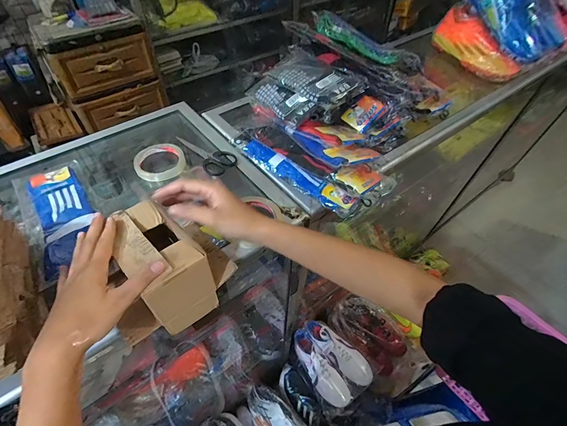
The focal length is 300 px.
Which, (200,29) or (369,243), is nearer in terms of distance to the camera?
(369,243)

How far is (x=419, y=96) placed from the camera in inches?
23.52

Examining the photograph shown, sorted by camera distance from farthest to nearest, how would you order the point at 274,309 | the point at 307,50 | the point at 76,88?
the point at 76,88 → the point at 274,309 → the point at 307,50

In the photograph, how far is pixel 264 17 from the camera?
1.865 m

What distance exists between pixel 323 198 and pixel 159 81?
139.6cm

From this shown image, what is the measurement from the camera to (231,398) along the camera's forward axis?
1032 mm

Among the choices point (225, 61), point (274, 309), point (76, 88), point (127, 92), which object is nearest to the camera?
point (274, 309)

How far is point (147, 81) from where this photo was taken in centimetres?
146.9

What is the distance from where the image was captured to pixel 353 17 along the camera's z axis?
240.0cm

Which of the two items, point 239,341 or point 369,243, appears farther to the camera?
point 369,243

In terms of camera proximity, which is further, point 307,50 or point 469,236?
point 469,236

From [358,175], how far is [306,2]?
2012 mm

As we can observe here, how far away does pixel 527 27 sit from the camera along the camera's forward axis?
30.26 inches

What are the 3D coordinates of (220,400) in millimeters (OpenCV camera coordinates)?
(-215, 637, 995)

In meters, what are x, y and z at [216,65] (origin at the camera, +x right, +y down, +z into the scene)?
(-0.400, -0.857, 1.795)

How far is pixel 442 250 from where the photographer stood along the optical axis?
1685 millimetres

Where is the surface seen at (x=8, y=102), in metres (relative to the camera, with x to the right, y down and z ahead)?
(-1.369, -0.548, 1.451)

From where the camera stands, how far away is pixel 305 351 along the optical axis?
97.7cm

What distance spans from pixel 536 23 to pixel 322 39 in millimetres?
539

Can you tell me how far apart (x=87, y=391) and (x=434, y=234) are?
1630 millimetres

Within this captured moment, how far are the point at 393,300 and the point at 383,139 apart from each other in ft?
1.181

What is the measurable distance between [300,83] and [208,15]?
4.585 ft

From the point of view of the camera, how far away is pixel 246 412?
1.020 m
